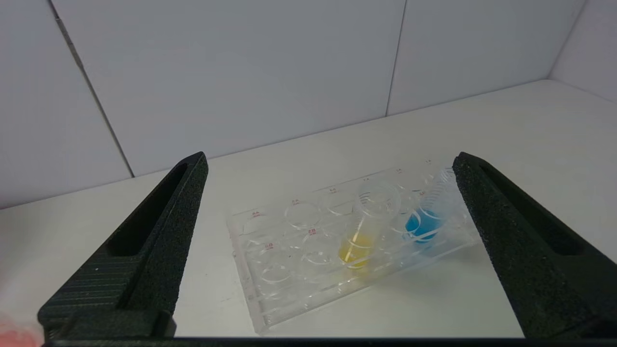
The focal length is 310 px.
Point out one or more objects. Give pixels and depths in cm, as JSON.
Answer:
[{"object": "yellow tube", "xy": [363, 227], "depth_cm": 28.8}, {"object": "blue tube", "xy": [426, 217], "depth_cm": 33.6}]

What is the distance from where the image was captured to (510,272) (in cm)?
8.3

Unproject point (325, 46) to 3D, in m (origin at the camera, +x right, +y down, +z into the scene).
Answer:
(0.027, -0.165, 0.411)

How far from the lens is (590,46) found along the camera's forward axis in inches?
21.98

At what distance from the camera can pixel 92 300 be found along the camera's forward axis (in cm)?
6.1

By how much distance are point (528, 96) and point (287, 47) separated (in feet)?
1.605

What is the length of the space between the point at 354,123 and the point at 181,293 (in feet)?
1.155

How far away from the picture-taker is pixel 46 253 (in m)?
0.328

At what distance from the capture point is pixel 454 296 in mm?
289

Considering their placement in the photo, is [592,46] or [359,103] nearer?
[359,103]

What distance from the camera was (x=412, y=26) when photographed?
1.460 ft

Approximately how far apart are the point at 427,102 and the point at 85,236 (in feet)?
1.776

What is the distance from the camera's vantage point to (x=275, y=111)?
440 mm

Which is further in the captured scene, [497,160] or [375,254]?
[497,160]

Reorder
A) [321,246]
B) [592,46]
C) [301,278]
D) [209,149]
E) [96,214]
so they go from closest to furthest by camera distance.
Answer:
[301,278], [321,246], [96,214], [209,149], [592,46]

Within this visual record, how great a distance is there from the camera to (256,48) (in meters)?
0.377

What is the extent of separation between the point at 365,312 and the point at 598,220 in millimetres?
303

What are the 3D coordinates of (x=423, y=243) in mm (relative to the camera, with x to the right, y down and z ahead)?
(126, 77, 329)
